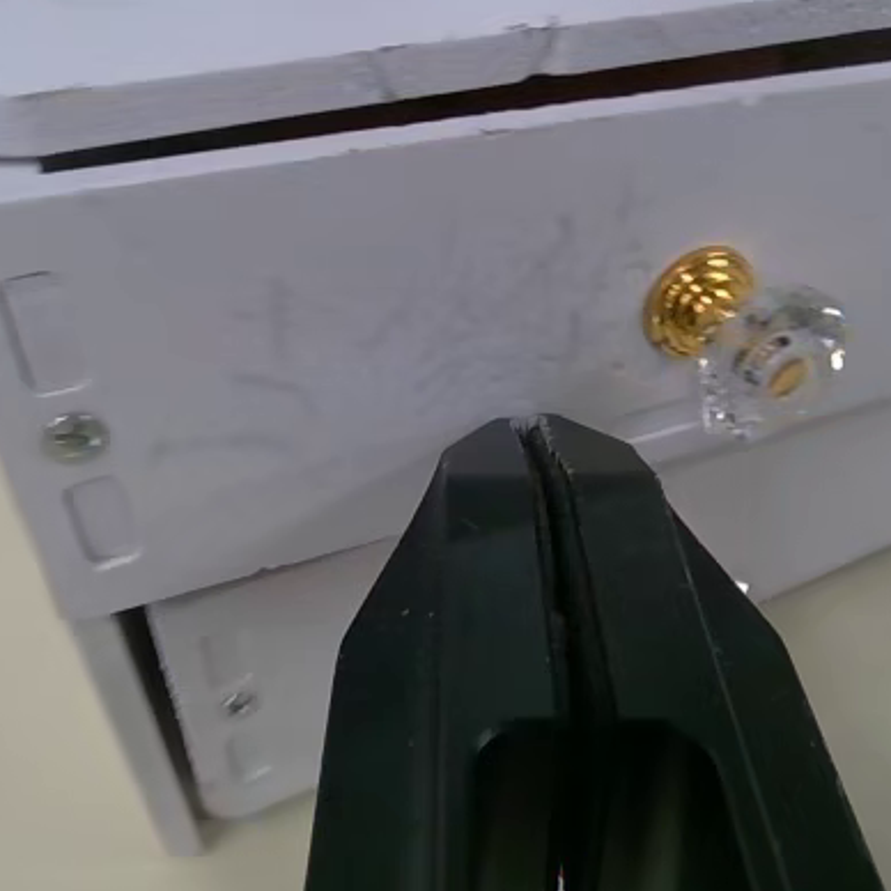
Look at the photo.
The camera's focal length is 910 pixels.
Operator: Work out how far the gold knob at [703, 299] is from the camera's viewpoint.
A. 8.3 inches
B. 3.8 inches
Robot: B
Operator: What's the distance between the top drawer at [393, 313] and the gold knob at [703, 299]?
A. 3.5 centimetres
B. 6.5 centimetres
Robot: A
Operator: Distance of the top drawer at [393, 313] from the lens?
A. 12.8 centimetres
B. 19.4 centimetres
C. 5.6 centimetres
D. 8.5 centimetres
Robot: D
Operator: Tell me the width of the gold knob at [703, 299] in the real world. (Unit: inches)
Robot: 0.5 inches
